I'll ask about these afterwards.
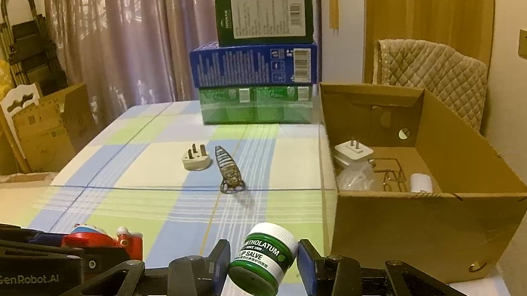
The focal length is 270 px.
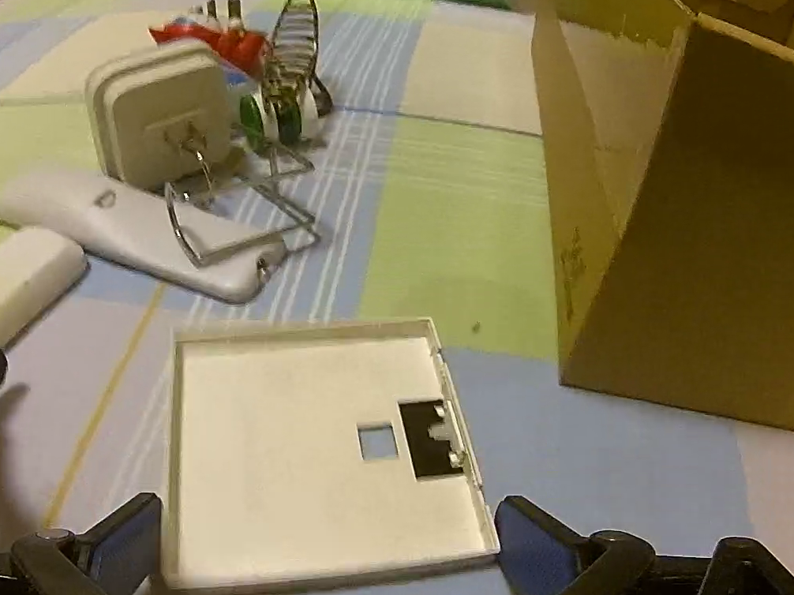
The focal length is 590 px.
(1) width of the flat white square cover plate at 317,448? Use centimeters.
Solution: Roughly 9.2 cm
